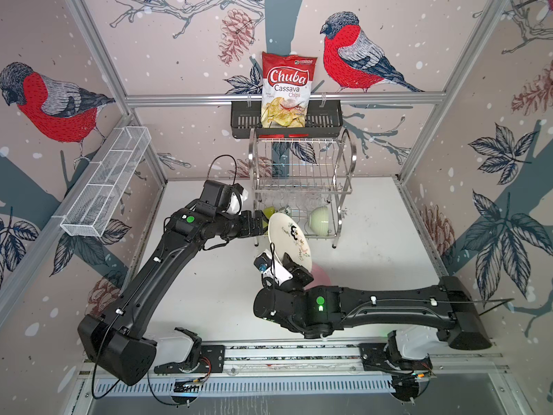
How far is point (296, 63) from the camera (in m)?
0.833
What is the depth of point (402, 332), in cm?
62.7
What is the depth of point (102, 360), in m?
0.417
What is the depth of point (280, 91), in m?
0.856
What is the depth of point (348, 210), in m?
1.113
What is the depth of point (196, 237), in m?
0.486
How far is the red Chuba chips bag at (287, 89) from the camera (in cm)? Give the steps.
Endpoints: (262, 89), (312, 89)
Actual span ≈ 17.1 cm
Span in pixels = 312 - 262 = 50 px
Focal length ≈ 250 px
Depth = focal length · actual span / span in pixels = 250 · 17.1 / 50 = 85.5 cm
